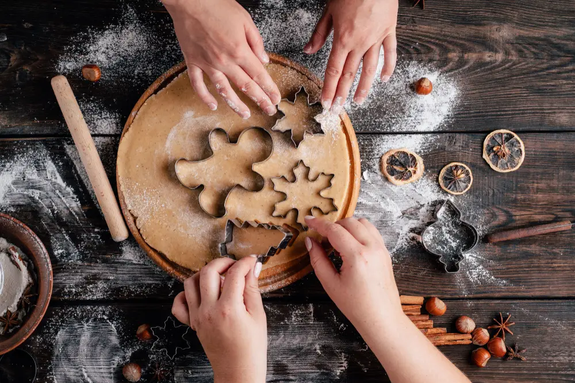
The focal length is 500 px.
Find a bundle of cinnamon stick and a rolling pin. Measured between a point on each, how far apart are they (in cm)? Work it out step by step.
Bundle of cinnamon stick: pixel (428, 324), depth ≈ 55.2 cm
Rolling pin: pixel (90, 158), depth ≈ 53.2 cm
Gap in the image plane ≈ 41.0 cm
Depth gap = 55.2 - 53.2 = 2.0 cm
Straight-line distance = √(gap in the image plane² + depth gap²) = √(41.0² + 2.0²) = 41.0 cm
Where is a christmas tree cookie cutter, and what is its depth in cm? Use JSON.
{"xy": [249, 224], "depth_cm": 52.1}
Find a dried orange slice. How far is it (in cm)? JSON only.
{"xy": [402, 166], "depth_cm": 56.4}
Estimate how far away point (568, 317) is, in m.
0.565
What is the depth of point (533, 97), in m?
0.574
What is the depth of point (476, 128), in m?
0.571
